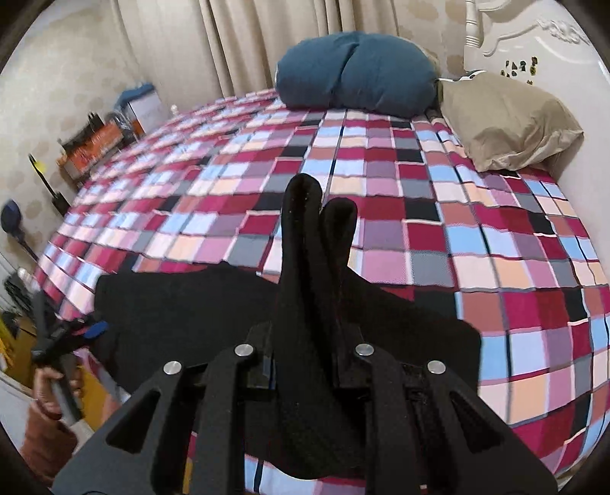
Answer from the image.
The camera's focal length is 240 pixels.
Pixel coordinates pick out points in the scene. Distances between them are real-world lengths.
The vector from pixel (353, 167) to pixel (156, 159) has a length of 0.739 m.
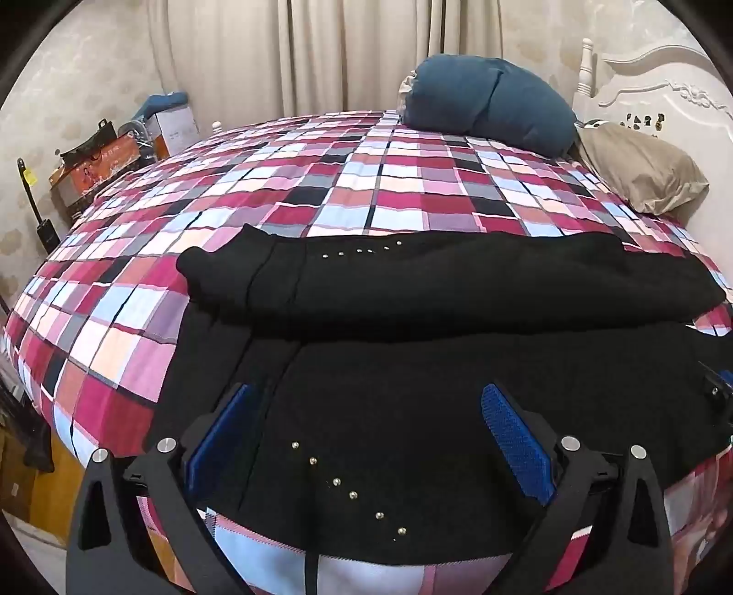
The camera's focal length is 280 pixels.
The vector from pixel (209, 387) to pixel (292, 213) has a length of 0.250 m.
